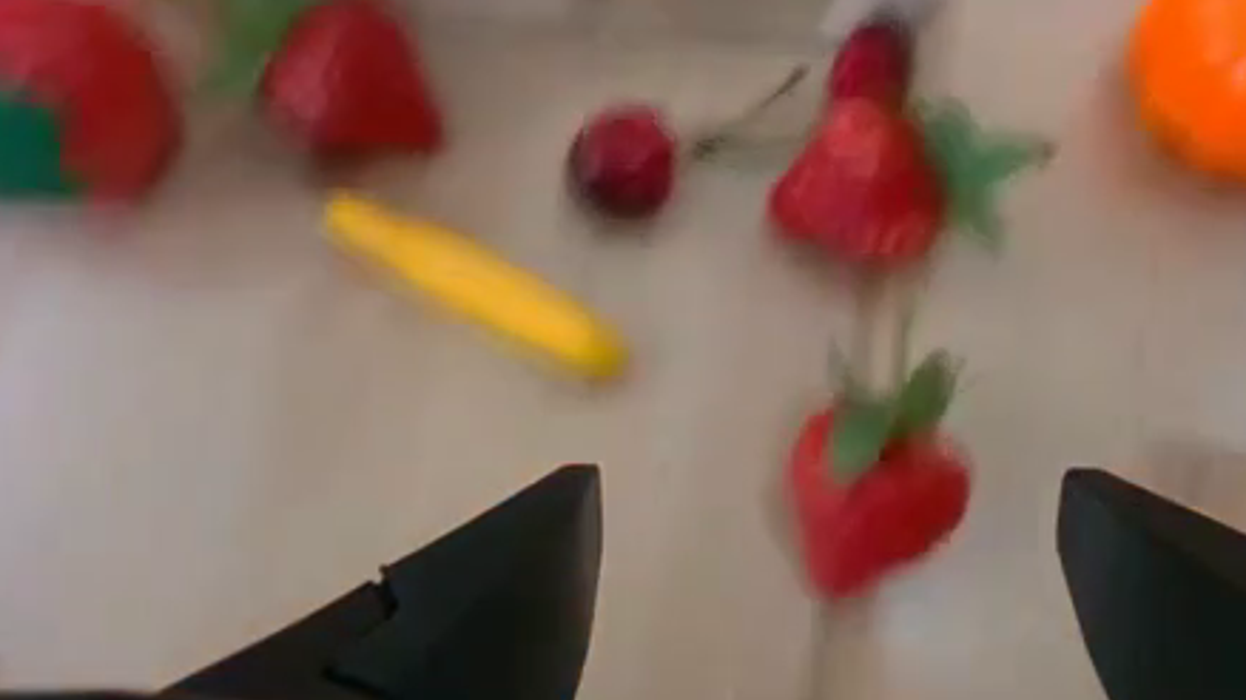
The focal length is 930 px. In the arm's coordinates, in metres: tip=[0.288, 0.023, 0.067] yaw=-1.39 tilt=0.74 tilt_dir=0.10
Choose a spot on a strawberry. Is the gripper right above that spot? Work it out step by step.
Strawberry: at (874, 485)
Going straight down, the gripper lands at: (784, 583)
Error right in the picture: about 0.014 m
Error up in the picture: about 0.014 m
Picture right, in the arm's axes = (cos(yaw), sin(yaw)) = (cos(-1.39), sin(-1.39)) = (0.180, -0.984)
Picture up, in the arm's axes = (-sin(yaw), cos(yaw)) = (0.984, 0.180)
Move = error right * picture right + error up * picture up = 0.014 * (0.180, -0.984) + 0.014 * (0.984, 0.180) = (0.016, -0.011) m
New position = tip + move = (0.288, 0.023) + (0.016, -0.011) = (0.304, 0.012) m
Length of the move = sqrt(0.016^2 + (-0.011)^2) = 0.019 m
Lined up (within 0.02 m)? 0.019 < 0.02, so yes
